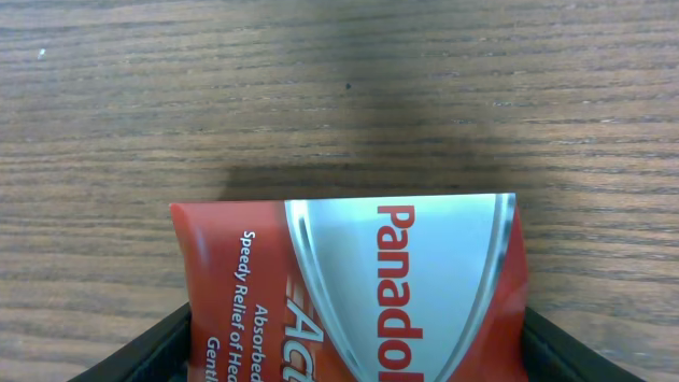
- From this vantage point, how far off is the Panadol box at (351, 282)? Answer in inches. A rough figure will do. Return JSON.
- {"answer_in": 3}
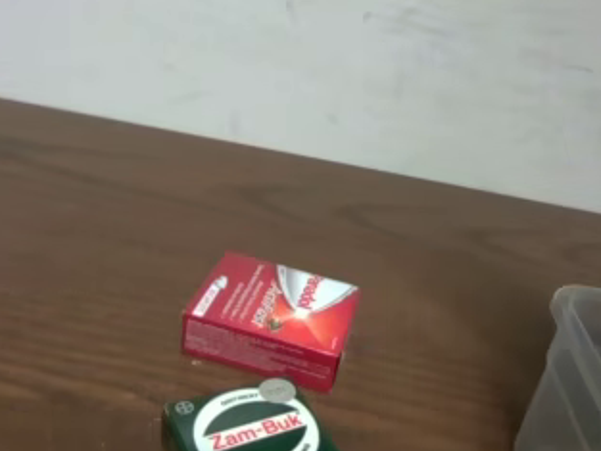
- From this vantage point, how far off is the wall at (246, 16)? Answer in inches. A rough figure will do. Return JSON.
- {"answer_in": 22}
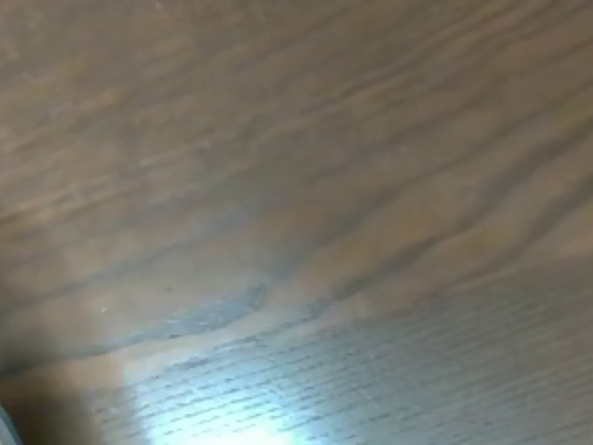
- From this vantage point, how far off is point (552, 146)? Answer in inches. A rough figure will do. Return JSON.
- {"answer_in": 10}
